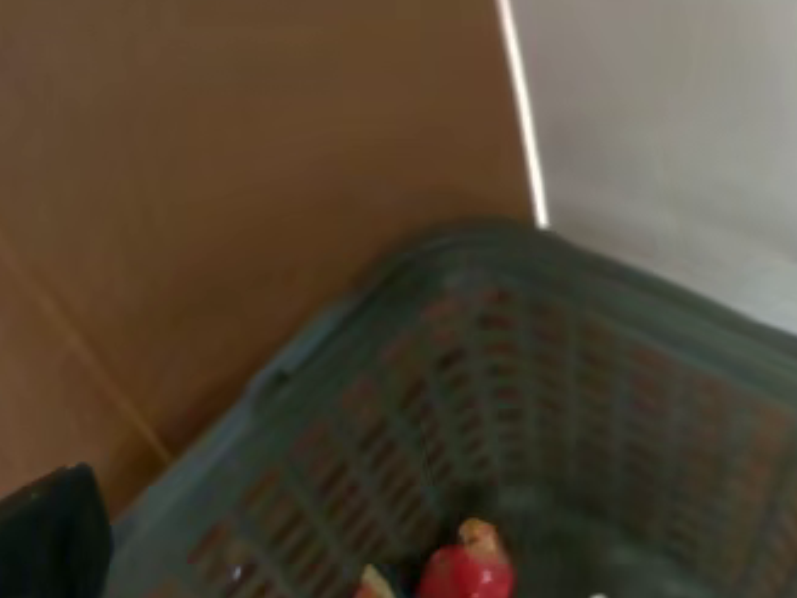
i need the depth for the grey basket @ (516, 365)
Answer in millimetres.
534 mm
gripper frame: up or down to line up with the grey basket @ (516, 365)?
down
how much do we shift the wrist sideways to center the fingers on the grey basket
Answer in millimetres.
11 mm to the right
